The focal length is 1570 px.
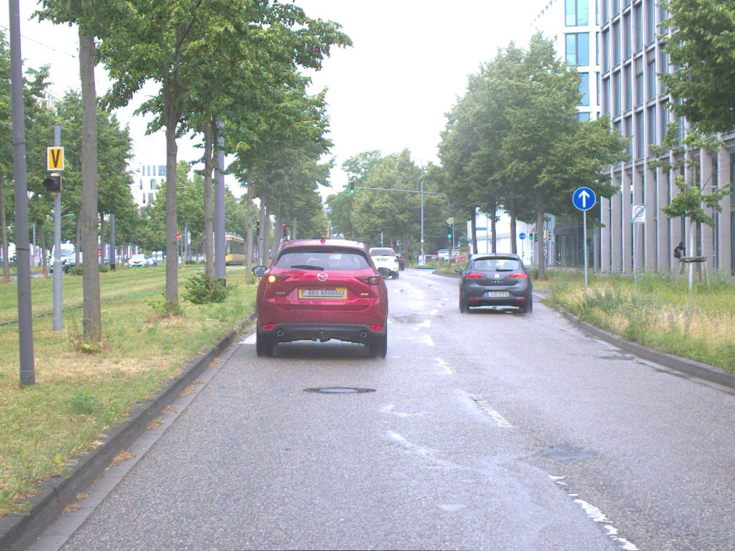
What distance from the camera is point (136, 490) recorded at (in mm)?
9955

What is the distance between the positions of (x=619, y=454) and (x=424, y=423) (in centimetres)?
250

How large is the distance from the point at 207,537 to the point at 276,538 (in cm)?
38

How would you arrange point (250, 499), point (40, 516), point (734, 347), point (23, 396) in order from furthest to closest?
point (734, 347), point (23, 396), point (250, 499), point (40, 516)

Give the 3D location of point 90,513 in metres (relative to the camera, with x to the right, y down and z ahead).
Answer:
(-1.61, 1.38, 9.13)

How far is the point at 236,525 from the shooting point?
344 inches

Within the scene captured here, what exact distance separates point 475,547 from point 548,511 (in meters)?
1.22

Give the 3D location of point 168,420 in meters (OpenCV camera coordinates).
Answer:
(-1.73, 1.26, 13.67)

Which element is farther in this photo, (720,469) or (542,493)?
(720,469)

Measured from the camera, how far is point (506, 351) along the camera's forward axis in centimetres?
2454

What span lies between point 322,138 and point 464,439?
46.2 metres

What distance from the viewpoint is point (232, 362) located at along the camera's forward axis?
20913 millimetres

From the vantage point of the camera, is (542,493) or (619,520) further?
(542,493)

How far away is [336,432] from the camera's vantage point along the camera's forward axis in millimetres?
13112

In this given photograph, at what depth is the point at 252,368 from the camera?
2047 cm

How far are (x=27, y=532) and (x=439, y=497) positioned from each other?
3048 millimetres

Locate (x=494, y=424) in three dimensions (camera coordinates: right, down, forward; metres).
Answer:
(1.13, 1.32, 14.04)

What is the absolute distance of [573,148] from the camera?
66578 mm

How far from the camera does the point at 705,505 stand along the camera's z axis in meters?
9.65

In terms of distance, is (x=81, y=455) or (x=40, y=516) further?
(x=81, y=455)

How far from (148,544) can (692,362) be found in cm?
1338

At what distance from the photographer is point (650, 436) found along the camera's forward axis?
13.1m

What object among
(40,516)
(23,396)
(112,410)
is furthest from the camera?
(23,396)
